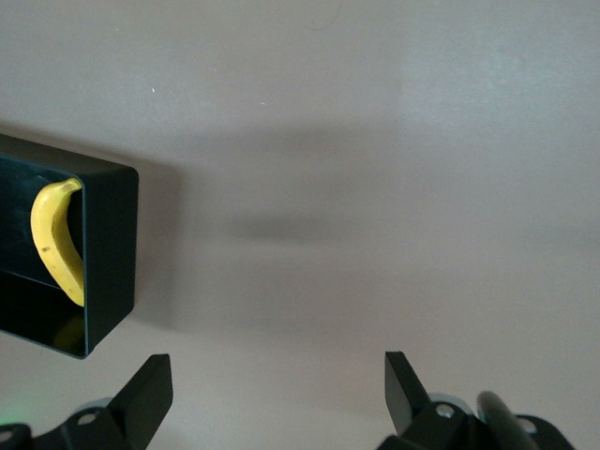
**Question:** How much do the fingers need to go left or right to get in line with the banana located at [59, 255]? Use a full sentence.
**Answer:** Relative to the jaws, the side-to-side position of the banana located at [59, 255] is 0.301 metres to the left.

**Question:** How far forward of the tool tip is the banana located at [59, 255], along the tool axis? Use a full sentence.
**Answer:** To be level with the banana located at [59, 255], the gripper must still advance 0.306 metres.

